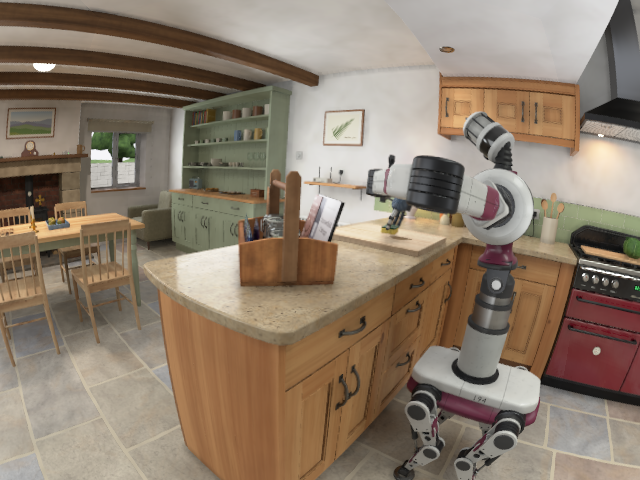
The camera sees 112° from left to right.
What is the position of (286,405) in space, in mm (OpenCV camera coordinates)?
(-88, 433, 778)

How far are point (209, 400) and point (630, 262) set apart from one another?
229.8 centimetres

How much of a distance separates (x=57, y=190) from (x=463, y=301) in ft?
17.408

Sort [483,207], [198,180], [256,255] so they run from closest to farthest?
[483,207] < [256,255] < [198,180]

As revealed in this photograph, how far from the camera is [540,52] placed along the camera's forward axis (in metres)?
1.286

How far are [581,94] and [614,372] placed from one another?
1.984 metres

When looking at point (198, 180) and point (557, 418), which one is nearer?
point (557, 418)

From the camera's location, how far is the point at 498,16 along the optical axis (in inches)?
41.90

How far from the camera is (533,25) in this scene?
103.9cm

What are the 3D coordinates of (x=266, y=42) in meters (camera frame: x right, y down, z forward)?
(-0.423, -1.562, 2.238)

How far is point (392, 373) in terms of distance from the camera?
143.6 centimetres

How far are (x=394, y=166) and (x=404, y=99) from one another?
237.3 cm

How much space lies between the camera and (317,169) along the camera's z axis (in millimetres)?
3337

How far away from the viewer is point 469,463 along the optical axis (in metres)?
0.916

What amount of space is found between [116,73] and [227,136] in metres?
1.756

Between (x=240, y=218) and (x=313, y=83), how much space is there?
1.636 m

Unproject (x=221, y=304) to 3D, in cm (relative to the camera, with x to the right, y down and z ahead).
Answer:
(-24.7, 16.2, 78.3)

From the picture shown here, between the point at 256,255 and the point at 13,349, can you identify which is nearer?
the point at 256,255

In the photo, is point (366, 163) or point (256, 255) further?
point (366, 163)

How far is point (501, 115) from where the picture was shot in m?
1.921

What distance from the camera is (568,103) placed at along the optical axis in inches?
63.05

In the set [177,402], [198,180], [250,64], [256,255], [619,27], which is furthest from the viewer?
[198,180]

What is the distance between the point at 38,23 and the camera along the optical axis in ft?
3.580
